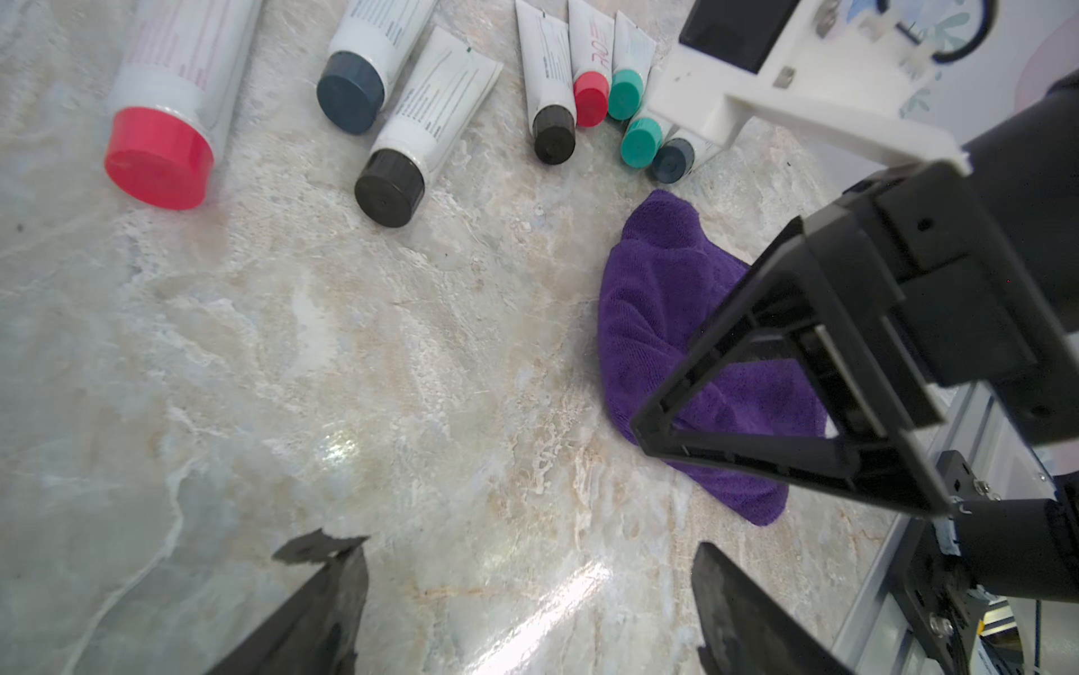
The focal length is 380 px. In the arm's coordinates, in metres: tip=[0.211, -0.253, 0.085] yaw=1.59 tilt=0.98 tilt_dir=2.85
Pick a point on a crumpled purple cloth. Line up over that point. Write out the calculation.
Crumpled purple cloth: at (659, 304)
Spot straight below the gripper: (460, 543)
Gap right in the picture ≈ 0.106 m
Gap up in the picture ≈ 0.120 m
Picture right, in the arm's axes = (cos(yaw), sin(yaw)) = (cos(1.59), sin(1.59)) = (-0.019, 1.000)
Picture up, in the arm's axes = (-sin(yaw), cos(yaw)) = (-1.000, -0.019)
Move = gap right * picture right + gap up * picture up = 0.106 * (-0.019, 1.000) + 0.120 * (-1.000, -0.019) = (-0.122, 0.104) m
Target = tip + move = (0.211, -0.253) + (-0.122, 0.104) = (0.089, -0.149) m
Length of the move = sqrt((-0.122)^2 + 0.104^2) = 0.160 m
Lined up before moving (within 0.02 m)? 0.160 >= 0.02, so no
